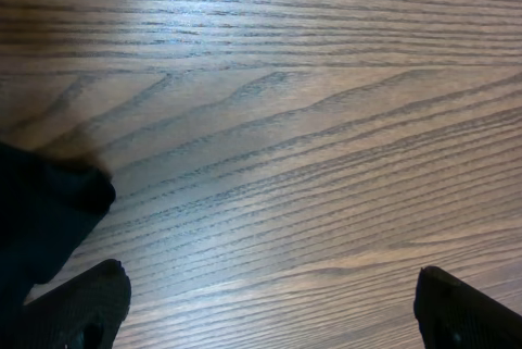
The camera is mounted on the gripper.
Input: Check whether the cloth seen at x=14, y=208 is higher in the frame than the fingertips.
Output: yes
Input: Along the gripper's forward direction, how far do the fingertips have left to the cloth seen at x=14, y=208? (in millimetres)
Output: 46 mm
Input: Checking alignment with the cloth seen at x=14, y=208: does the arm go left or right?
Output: left
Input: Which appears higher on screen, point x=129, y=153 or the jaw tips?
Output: point x=129, y=153
